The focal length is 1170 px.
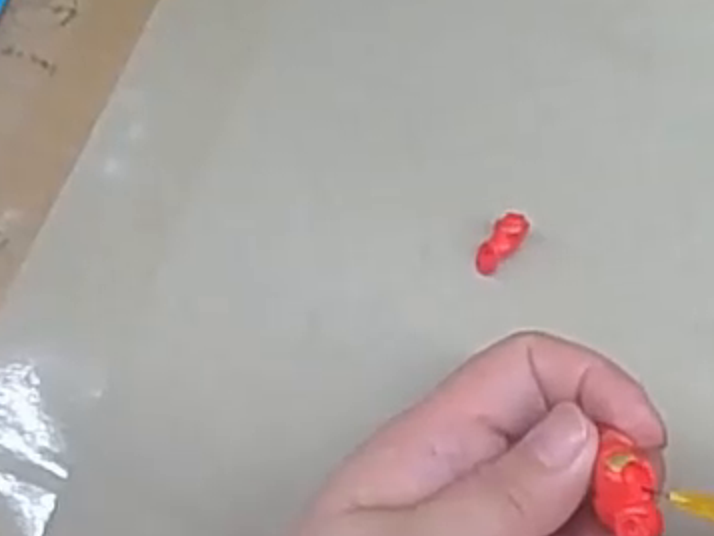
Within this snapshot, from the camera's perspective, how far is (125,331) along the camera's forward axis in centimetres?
31.9

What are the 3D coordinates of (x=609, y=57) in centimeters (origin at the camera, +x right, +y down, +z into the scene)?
(7.6, -6.3, 35.2)

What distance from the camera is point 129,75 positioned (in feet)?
1.16

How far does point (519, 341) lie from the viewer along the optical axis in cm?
27.2

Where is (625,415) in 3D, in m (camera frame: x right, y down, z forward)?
(0.060, 0.033, 0.257)

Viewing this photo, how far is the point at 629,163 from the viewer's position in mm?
340

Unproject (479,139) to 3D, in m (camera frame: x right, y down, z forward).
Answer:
(0.036, -0.038, 0.344)

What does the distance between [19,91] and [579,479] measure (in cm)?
20.4

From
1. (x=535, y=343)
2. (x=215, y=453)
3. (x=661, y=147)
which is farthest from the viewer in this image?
(x=661, y=147)

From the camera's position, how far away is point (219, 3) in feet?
1.18

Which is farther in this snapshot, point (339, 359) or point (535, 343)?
point (339, 359)

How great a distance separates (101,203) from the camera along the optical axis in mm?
337

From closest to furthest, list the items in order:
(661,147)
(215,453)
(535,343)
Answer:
(535,343)
(215,453)
(661,147)

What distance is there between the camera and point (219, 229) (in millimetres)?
330

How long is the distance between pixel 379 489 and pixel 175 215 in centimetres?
11.8

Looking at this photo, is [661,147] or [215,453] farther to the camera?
[661,147]

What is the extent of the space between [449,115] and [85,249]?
0.11m

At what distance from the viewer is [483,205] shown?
0.33m

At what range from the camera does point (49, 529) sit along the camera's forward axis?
0.999 ft

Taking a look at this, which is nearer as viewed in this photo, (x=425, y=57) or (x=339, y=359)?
(x=339, y=359)

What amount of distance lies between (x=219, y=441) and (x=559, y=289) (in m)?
0.10

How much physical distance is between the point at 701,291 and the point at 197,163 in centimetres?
14.7

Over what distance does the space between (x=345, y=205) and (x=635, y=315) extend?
0.285ft
